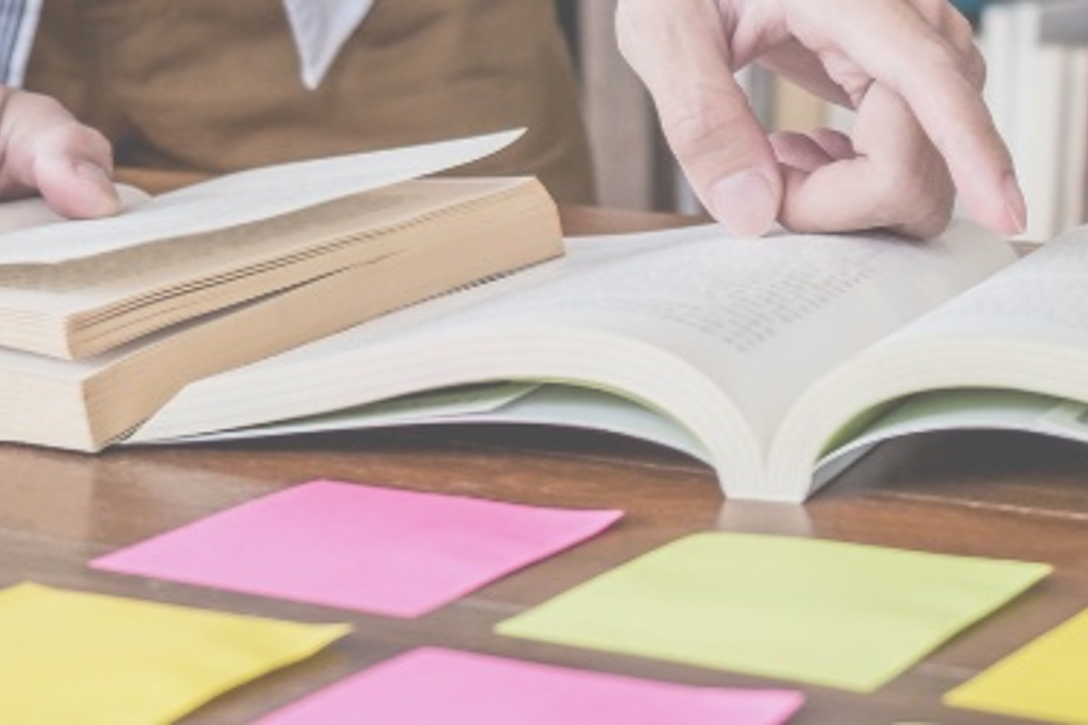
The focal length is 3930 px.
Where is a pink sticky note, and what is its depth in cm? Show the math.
Position in the image: (361, 546)
Edge pixels: (88, 564), (616, 517)
Span in the image = √((616 − 88)² + (564 − 517)²) = 530 px
Actual span ≈ 10.6 cm
Distance from the camera = focal length × actual span ÷ span in the image = 3930 × 10.6 ÷ 530 = 78.6 cm
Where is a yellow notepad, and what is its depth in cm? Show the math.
Position in the image: (779, 604)
Edge pixels: (494, 627), (1045, 569)
Span in the image = √((1045 − 494)² + (627 − 569)²) = 554 px
Actual span ≈ 10.5 cm
Distance from the camera = focal length × actual span ÷ span in the image = 3930 × 10.5 ÷ 554 = 74.5 cm
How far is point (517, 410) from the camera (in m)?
0.848
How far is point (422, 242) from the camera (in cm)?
98.3
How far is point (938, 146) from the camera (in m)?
0.964
